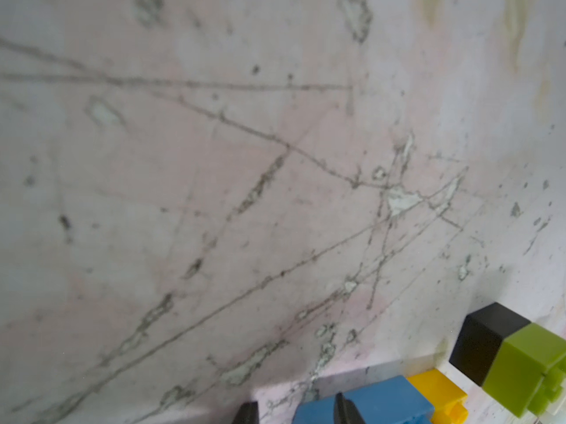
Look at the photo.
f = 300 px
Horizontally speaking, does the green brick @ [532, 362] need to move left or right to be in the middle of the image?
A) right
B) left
B) left
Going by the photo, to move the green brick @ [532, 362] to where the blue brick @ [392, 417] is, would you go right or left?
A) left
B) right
A) left
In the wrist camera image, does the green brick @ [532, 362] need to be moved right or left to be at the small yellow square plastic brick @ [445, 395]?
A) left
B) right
A) left
